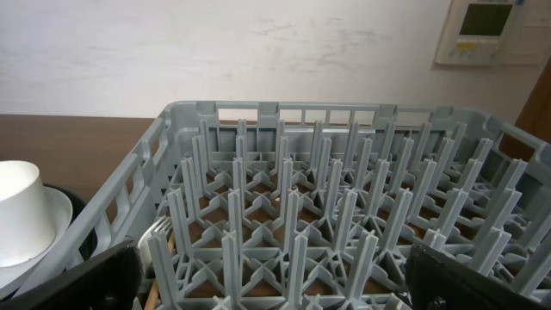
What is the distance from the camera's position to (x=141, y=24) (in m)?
0.533

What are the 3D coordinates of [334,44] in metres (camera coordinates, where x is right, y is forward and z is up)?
(0.123, 0.557, 0.219)

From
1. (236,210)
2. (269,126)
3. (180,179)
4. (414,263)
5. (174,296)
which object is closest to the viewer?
(414,263)

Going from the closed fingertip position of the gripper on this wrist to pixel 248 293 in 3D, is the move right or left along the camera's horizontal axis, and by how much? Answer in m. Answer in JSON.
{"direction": "left", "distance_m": 0.022}

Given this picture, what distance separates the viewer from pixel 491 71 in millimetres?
590

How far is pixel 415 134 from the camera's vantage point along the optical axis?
45.4 centimetres

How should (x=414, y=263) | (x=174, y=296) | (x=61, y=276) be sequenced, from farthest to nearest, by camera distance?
(x=174, y=296)
(x=414, y=263)
(x=61, y=276)

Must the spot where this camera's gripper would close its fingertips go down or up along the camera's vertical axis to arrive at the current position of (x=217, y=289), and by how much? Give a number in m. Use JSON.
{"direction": "down", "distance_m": 0.091}

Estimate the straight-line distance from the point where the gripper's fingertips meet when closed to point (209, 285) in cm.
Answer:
19.5

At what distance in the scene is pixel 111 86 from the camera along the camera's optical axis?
0.589 meters

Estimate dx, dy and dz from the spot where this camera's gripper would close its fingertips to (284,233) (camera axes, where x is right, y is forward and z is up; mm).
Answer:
(12, 196, -48)

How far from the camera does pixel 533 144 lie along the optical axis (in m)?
0.355

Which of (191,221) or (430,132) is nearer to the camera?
(191,221)

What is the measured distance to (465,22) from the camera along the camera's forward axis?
541 mm

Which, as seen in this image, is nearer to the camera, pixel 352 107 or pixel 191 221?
pixel 191 221

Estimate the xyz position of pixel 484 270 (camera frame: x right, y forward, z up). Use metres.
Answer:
(0.205, 0.268, -0.113)

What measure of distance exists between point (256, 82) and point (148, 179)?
1.130 ft

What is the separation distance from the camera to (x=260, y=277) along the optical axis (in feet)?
0.869

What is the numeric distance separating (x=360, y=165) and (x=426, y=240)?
12.0 centimetres

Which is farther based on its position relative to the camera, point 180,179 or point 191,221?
point 180,179

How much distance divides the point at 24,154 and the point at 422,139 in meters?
0.665

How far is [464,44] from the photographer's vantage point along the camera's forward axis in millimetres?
561

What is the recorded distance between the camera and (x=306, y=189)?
1.322 ft

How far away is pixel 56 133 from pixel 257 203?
46.4 cm

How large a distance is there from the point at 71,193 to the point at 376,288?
38.1 cm

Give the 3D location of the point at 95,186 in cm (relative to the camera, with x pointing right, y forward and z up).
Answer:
(-26.0, 40.5, -4.7)

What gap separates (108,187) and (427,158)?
1.492 feet
